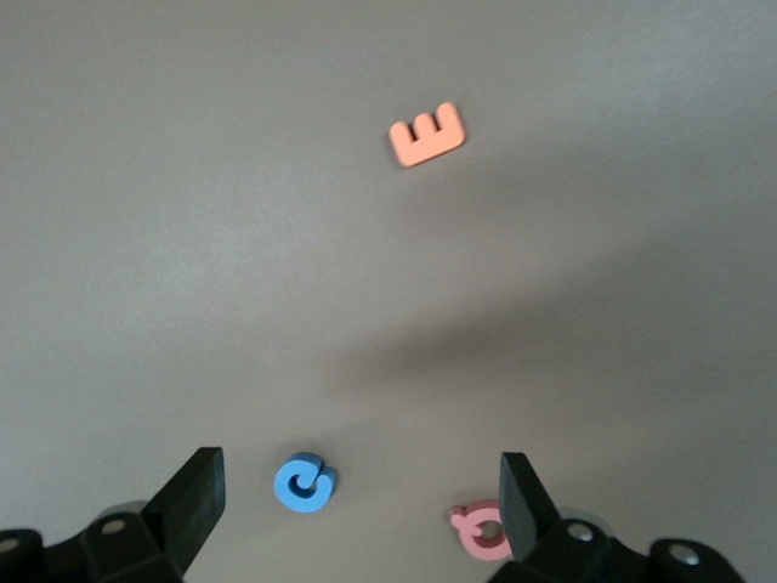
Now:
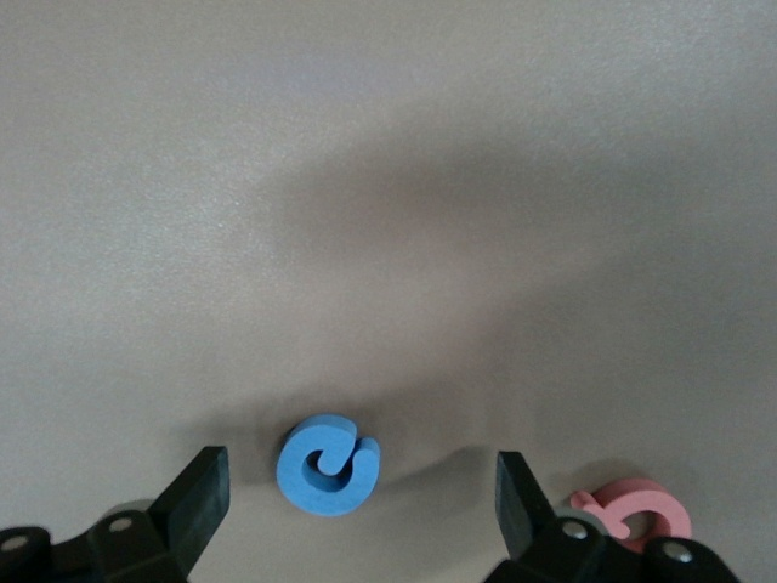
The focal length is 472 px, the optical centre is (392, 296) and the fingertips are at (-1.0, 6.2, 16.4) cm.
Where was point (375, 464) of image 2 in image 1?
[330, 483]
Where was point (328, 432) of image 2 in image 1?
[302, 464]
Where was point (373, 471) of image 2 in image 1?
[329, 488]
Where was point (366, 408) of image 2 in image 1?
[327, 446]
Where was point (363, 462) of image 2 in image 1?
[323, 482]
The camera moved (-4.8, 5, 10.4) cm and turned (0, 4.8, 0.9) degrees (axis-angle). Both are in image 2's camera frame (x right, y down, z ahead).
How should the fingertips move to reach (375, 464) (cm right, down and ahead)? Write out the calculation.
Same point in image 1: (330, 483)
Lens distortion: small
Corrected for the turn = (330, 483) rotated by (0, -4.8, -0.9) degrees = (292, 487)
Disparity in x = 292 − 375 = -83 px
Pixels from centre = 292 − 392 = -100 px
Depth = (focal length × move right − pixels from centre × move ahead) / disparity = (472 × (-4.8) − (-100) × 10.4) / (-83) = (-2265.6 − (-1040)) / (-83) = -1225.6 / (-83) = 14.8 cm
Right of the camera = (x − centre x) × depth / focal length = (375 − 392) × 14.8 / 472 = -0.5 cm
Down from the camera = (y − centre y) × depth / focal length = (464 − 296) × 14.8 / 472 = 5.3 cm
Offset = (right, down, depth) − fingertips = (-0.5, 5.3, 14.8) − (-1.0, 6.2, 16.4) = (0.5, -0.9, -1.6) cm
Between the fingers? maybe
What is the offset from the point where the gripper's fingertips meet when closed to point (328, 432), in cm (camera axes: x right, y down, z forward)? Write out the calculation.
Same point in image 1: (302, 464)
Lens distortion: small
Corrected for the turn = (302, 464) rotated by (0, -4.8, -0.9) degrees = (263, 469)
Disparity in x = 263 − 328 = -65 px
Pixels from centre = 263 − 392 = -129 px
Depth = (focal length × move right − pixels from centre × move ahead) / disparity = (472 × (-4.8) − (-129) × 10.4) / (-65) = (-2265.6 − (-1341.6)) / (-65) = -924 / (-65) = 14.2 cm
Right of the camera = (x − centre x) × depth / focal length = (328 − 392) × 14.2 / 472 = -1.9 cm
Down from the camera = (y − centre y) × depth / focal length = (432 − 296) × 14.2 / 472 = 4.1 cm
Offset = (right, down, depth) − fingertips = (-1.9, 4.1, 14.2) − (-1.0, 6.2, 16.4) = (-0.9, -2.1, -2.2) cm
Between the fingers? no
